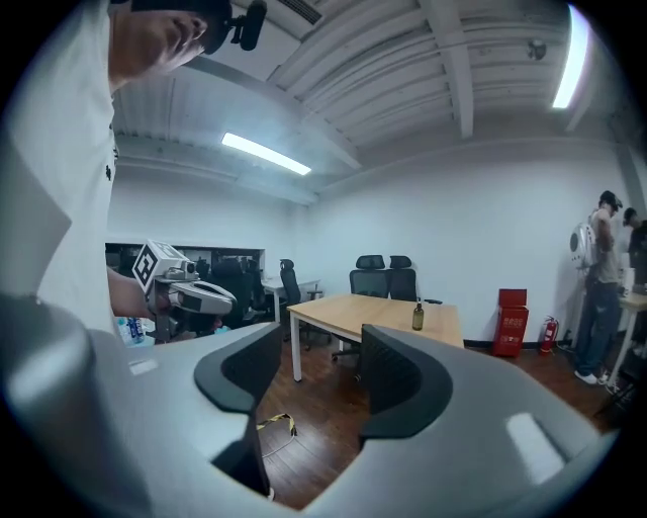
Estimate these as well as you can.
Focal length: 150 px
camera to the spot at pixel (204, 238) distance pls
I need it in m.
1.79 metres.
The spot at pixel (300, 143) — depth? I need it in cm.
170 centimetres.
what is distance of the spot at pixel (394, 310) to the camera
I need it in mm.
940 millimetres.
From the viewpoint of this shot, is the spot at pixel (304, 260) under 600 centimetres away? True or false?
True.
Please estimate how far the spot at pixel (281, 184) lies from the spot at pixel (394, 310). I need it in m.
2.19 metres.
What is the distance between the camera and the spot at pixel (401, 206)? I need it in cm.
168 centimetres.
